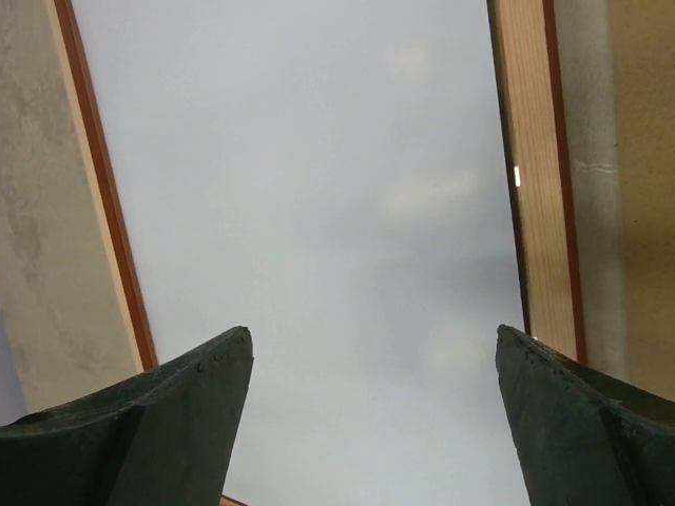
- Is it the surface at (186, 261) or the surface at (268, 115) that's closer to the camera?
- the surface at (268, 115)
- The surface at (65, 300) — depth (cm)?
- ~48.1 centimetres
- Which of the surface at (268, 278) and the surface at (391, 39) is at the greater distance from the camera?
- the surface at (268, 278)
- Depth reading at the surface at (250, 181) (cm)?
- ~27.6 centimetres
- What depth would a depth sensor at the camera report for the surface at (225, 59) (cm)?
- ~26.8 centimetres
